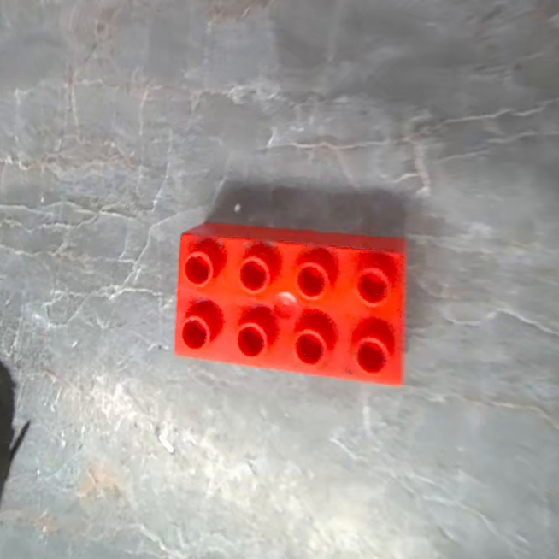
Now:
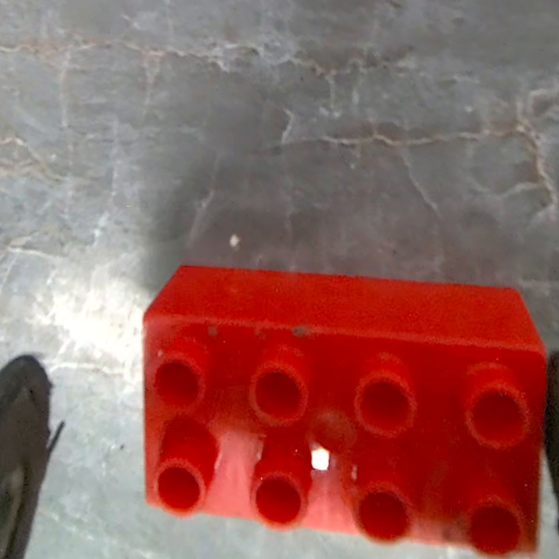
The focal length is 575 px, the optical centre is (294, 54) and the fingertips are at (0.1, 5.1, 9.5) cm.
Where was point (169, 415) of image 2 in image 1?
[192, 293]
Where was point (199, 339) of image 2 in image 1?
[210, 244]
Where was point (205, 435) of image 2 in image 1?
[212, 304]
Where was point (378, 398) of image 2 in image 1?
[307, 278]
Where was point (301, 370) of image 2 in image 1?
[265, 262]
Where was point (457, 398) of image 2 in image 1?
[350, 277]
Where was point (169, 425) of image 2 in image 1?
[192, 299]
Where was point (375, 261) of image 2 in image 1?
[321, 221]
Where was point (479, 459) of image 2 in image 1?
[363, 314]
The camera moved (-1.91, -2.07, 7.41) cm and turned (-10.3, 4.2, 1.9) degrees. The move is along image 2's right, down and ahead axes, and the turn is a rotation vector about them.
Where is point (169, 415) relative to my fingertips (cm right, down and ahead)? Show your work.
Match in image 1: (192, 293)
Lens distortion: small
With the camera's turn undone = (192, 293) rotated by (10.3, -4.2, -1.9) degrees = (161, 185)
Shift in y = 185 − 415 = -230 px
Pixels from centre = 185 − 54 = 131 px
Depth = (focal length × move down − pixels from centre × move ahead) / shift = (575 × (-2.07) − 131 × 7.41) / (-230) = (-1190.25 − 970.71) / (-230) = -2160.96 / (-230) = 9.4 cm
Right of the camera ≈ -2.0 cm
Down from the camera ≈ 5.5 cm
Offset = (right, down, depth) − fingertips = (-2.0, 5.5, 9.4) − (0.1, 5.1, 9.5) = (-2.1, 0.4, -0.1) cm
Would the fingertips close on that exact spot? maybe
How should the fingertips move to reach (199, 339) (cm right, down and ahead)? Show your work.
Match in image 1: (210, 244)
Lens distortion: small
With the camera's turn undone = (210, 244) rotated by (10.3, -4.2, -1.9) degrees = (175, 140)
Shift in y = 140 − 339 = -199 px
Pixels from centre = 140 − 54 = 86 px
Depth = (focal length × move down − pixels from centre × move ahead) / shift = (575 × (-2.07) − 86 × 7.41) / (-199) = (-1190.25 − 637.26) / (-199) = -1827.51 / (-199) = 9.2 cm
Right of the camera ≈ -1.5 cm
Down from the camera ≈ 4.3 cm
Offset = (right, down, depth) − fingertips = (-1.5, 4.3, 9.2) − (0.1, 5.1, 9.5) = (-1.6, -0.8, -0.3) cm
Would the fingertips close on that exact spot? yes
